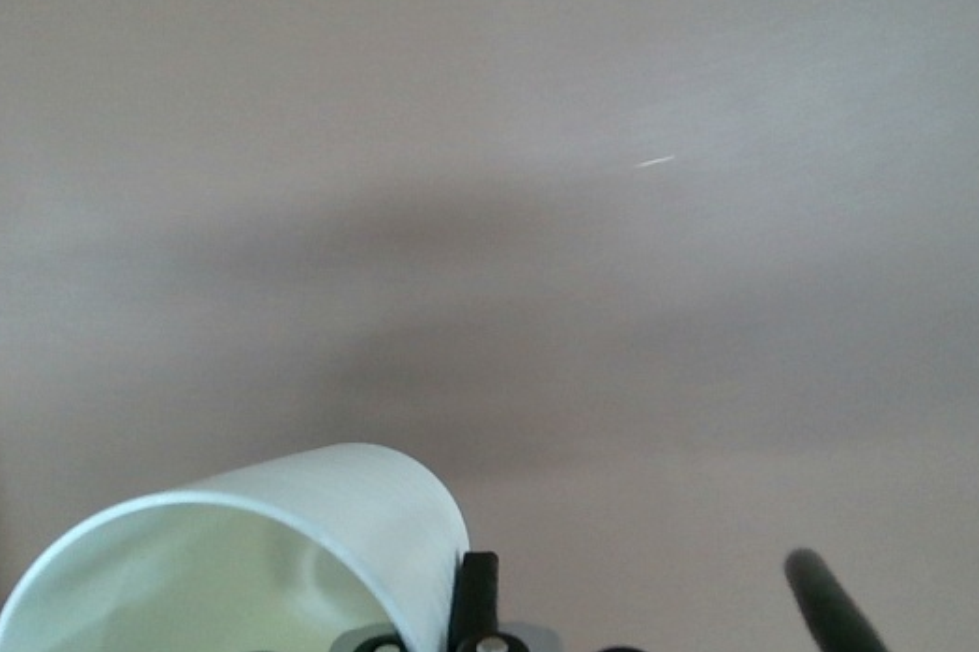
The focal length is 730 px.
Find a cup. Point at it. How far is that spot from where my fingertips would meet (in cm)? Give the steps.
Where the fingertips would meet: at (455, 589), depth ~ 16.4 cm
Cup: at (284, 555), depth ~ 20.0 cm
Forward = object depth - fingertip depth = 20.0 - 16.4 = 3.6 cm
Right of the fingertips ~ -5.0 cm
Down from the fingertips ~ 0.4 cm
Straight-line distance = sqrt(forward**2 + right**2 + down**2) = sqrt(3.6**2 + (-5.0)**2 + 0.4**2) = 6.2 cm
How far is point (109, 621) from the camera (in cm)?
14.8
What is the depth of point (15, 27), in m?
0.307
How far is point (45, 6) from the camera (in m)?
0.304
